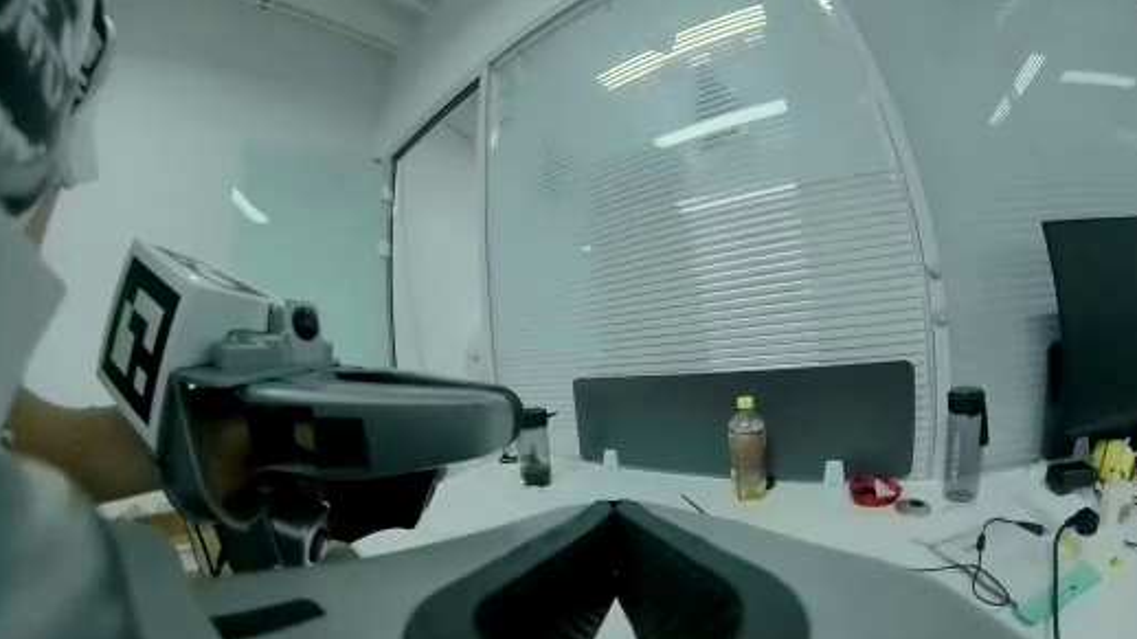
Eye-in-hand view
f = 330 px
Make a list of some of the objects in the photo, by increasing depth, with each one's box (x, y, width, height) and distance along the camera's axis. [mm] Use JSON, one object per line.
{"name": "black desk divider", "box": [573, 362, 342, 119], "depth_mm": 558}
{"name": "clear water bottle", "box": [729, 395, 39, 106], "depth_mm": 601}
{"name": "clear water bottle", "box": [516, 408, 37, 79], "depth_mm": 783}

